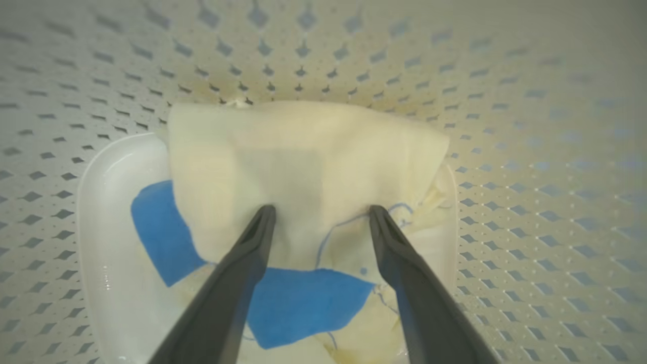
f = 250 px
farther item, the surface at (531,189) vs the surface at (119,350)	the surface at (119,350)
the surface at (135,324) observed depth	15.0 cm
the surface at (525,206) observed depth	10.4 cm
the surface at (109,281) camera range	14.2 cm
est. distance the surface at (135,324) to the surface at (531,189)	22.5 cm
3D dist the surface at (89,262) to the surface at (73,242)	1.5 cm
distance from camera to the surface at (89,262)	13.8 cm
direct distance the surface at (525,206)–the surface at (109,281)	22.0 cm
